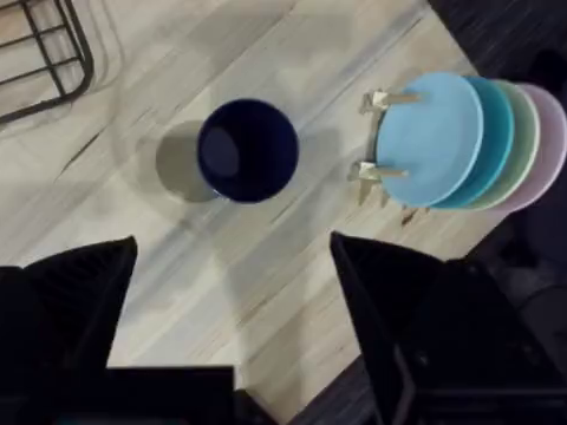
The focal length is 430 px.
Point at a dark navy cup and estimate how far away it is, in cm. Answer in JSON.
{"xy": [247, 136], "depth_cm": 39.4}
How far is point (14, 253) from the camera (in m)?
0.396
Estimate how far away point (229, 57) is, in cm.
40.1
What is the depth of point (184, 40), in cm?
39.3
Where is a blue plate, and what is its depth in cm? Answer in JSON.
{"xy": [432, 128], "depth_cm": 36.2}
